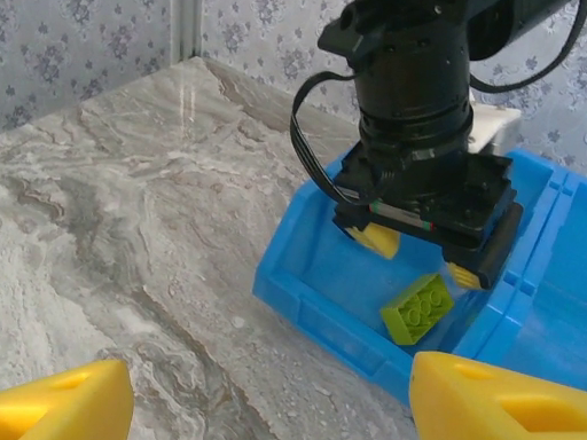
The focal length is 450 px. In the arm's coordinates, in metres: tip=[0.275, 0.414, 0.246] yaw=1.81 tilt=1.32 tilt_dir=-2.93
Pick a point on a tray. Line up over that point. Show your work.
Tray: pixel (317, 317)
Where the gripper would land: below the image
Error right in the image ≈ 0.055 m
Error up in the image ≈ 0.146 m
Image right, in the arm's axes = (cos(yaw), sin(yaw)) = (cos(1.81), sin(1.81)) = (-0.237, 0.972)
Image up, in the arm's axes = (-sin(yaw), cos(yaw)) = (-0.972, -0.237)
Move = error right × image right + error up × image up = 0.055 × (-0.237, 0.972) + 0.146 × (-0.972, -0.237) = (-0.155, 0.019) m
Target = tip + move = (0.275, 0.414) + (-0.155, 0.019) = (0.120, 0.433) m
Length of the move = √((-0.155)² + 0.019²) = 0.156 m
Already lined up (within 0.02 m)? 0.156 ≥ 0.02, so no
